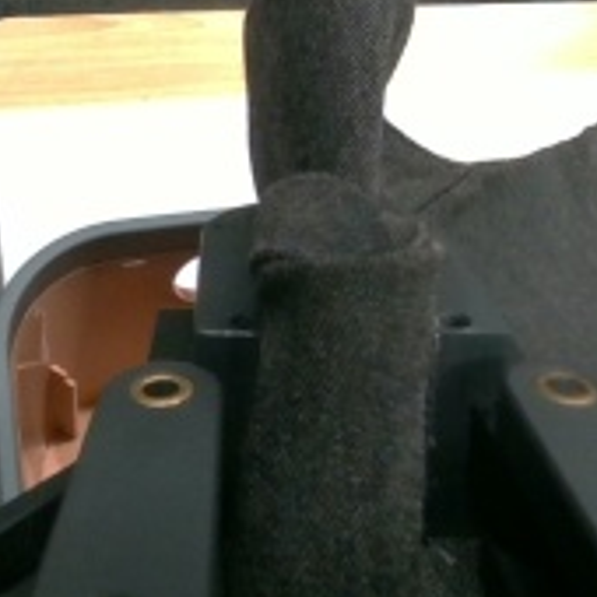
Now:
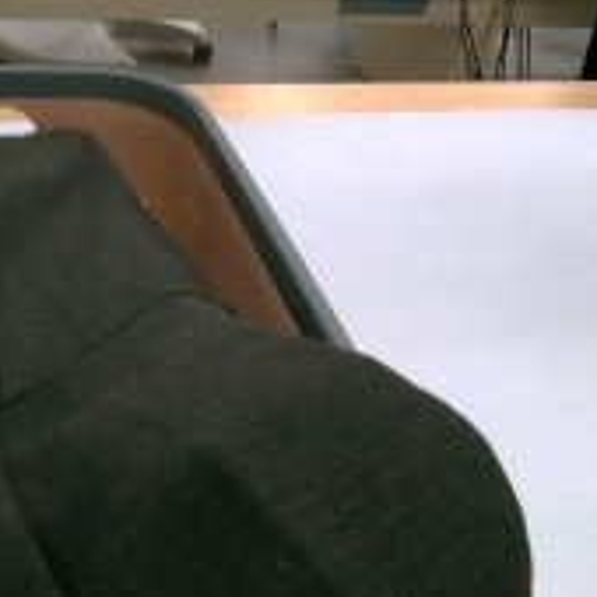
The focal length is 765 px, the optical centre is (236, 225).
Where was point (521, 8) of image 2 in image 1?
out of view
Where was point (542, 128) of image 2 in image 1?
out of view
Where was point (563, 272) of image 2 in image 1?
out of view
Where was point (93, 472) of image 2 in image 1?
on the gripper
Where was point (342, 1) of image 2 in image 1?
out of view
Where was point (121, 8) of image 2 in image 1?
out of view
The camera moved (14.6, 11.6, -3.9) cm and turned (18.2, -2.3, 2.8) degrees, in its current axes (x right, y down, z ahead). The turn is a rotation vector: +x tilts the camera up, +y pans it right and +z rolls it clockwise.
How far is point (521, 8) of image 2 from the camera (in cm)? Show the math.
In image 1: out of view, so can't triangulate
Depth ≈ 169.5 cm
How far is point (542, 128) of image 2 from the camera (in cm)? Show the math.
In image 1: out of view, so can't triangulate
Depth ≈ 50.3 cm
